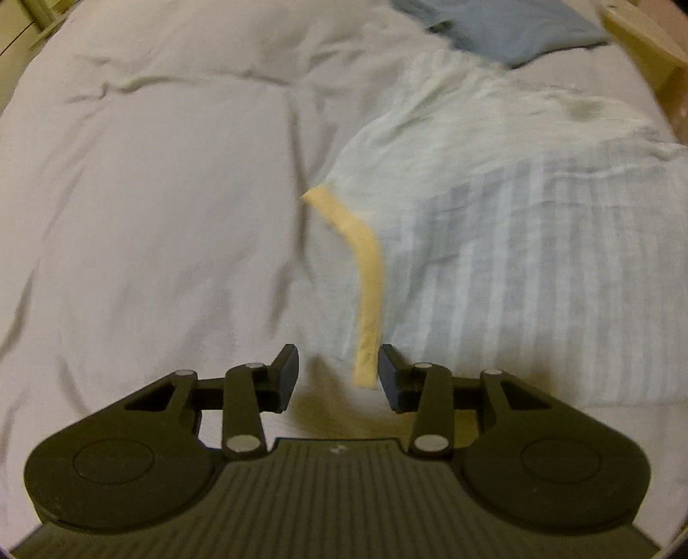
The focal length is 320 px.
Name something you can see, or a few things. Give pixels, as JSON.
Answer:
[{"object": "cream-yellow strap", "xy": [366, 275]}]

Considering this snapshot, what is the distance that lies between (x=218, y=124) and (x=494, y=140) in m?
0.226

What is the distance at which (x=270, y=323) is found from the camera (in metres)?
0.198

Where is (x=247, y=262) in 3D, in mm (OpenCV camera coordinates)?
(-67, -13, 212)

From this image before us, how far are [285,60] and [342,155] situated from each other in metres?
0.131

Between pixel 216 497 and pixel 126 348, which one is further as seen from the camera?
pixel 126 348

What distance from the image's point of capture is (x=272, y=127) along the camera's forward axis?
0.233 m

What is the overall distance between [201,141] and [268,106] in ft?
0.216

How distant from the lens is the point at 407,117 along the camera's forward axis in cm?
21.4

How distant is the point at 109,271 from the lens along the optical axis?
0.720ft

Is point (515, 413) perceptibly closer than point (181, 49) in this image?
Yes

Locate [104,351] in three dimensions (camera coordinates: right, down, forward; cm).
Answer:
(-19.3, 5.5, 20.0)

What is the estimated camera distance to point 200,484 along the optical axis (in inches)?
1.86

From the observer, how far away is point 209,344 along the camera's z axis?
0.644 ft

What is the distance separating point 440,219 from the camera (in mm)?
182

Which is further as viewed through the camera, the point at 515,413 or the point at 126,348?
the point at 126,348

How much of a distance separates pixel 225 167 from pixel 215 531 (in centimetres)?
24.6

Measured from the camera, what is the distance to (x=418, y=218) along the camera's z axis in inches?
7.23
